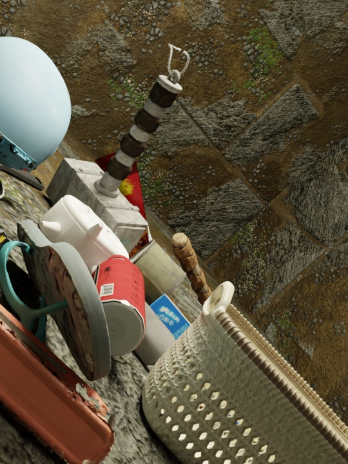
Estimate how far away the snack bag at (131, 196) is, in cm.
101.9
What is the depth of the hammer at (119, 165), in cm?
90.9
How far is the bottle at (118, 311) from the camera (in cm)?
65.1
